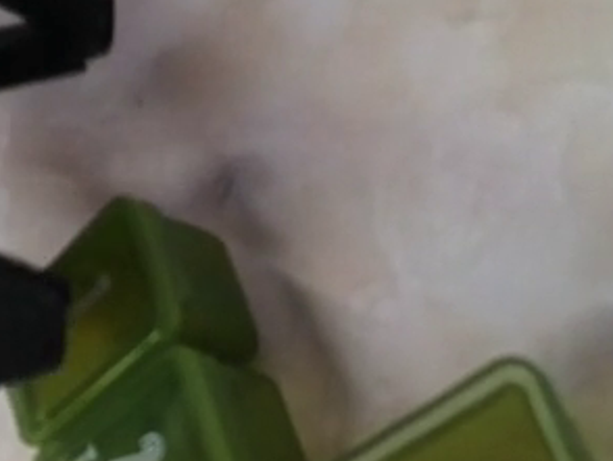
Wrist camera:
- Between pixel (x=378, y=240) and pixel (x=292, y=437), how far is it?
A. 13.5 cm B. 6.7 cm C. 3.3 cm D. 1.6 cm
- C
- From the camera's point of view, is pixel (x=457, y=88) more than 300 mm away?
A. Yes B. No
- B
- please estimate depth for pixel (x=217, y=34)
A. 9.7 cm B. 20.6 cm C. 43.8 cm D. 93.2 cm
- B
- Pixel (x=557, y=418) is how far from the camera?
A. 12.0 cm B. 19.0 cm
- A
